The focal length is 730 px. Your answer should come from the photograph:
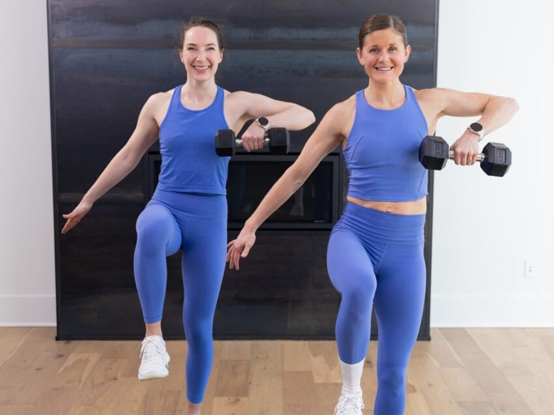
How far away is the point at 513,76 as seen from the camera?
4913 millimetres

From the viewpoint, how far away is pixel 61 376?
4206mm

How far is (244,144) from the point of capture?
9.06ft

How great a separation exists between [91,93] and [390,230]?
2643mm

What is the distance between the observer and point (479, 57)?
4.88m

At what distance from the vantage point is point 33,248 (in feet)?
16.7

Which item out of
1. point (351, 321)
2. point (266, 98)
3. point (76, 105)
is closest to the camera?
point (351, 321)

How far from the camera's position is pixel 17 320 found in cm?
514

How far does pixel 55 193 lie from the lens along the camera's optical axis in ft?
15.3

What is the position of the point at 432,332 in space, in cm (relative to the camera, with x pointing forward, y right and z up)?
(503, 107, -86)

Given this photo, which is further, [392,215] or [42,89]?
[42,89]

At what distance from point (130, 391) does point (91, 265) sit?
107 cm

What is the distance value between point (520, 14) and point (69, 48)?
2.94 metres

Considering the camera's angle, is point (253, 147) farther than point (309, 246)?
No

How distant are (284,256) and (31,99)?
2002mm

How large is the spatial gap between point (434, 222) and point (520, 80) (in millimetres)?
1119

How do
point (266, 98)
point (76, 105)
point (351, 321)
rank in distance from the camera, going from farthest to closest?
point (76, 105)
point (266, 98)
point (351, 321)

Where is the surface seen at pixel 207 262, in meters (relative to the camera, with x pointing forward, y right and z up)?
(2.93, -0.28, -0.22)

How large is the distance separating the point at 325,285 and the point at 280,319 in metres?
0.38

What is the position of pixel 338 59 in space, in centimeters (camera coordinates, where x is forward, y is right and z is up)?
(456, 38, 92)

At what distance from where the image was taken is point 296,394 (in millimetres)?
3951

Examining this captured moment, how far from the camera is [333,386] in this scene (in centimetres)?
407

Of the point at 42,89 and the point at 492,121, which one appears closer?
the point at 492,121
